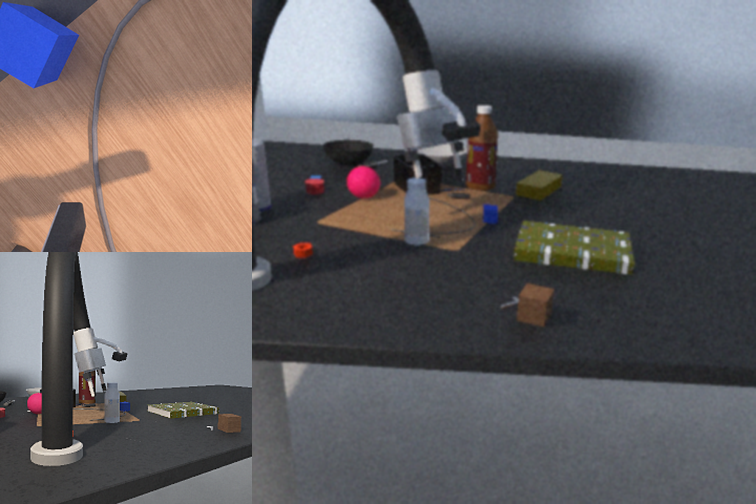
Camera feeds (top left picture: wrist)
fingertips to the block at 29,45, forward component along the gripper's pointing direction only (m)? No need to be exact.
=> Around 0.06 m to go.
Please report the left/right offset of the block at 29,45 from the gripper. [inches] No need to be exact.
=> Approximately 3 in to the left.
